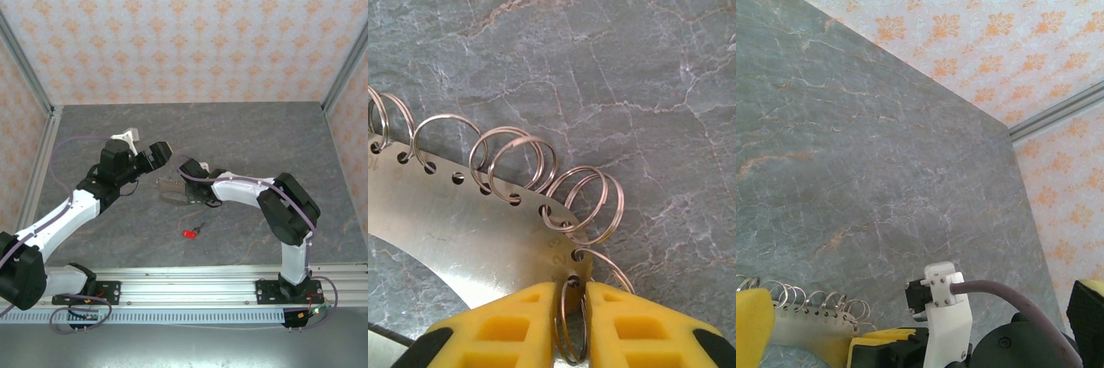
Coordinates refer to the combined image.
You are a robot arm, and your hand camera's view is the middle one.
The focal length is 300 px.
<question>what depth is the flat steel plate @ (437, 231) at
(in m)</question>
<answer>about 0.104 m</answer>
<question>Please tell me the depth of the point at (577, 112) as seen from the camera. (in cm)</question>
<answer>about 10.0 cm</answer>
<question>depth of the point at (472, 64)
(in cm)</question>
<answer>about 10.4 cm</answer>
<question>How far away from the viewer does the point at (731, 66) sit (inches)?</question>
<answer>about 3.7 in</answer>
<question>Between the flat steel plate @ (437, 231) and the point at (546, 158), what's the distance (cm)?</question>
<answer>about 4.4 cm</answer>
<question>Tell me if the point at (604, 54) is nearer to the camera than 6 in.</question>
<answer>yes</answer>
